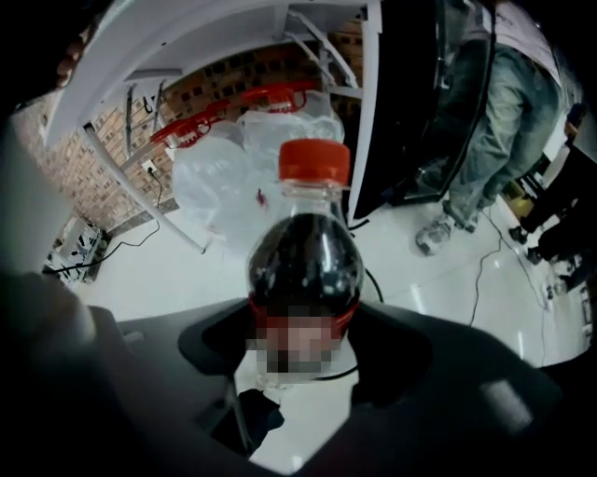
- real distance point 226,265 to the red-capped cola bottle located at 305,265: 64 centimeters
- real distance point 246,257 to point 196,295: 30 centimeters
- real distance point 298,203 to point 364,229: 60 centimeters
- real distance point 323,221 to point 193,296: 73 centimeters
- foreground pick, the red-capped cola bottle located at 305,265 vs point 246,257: The red-capped cola bottle located at 305,265
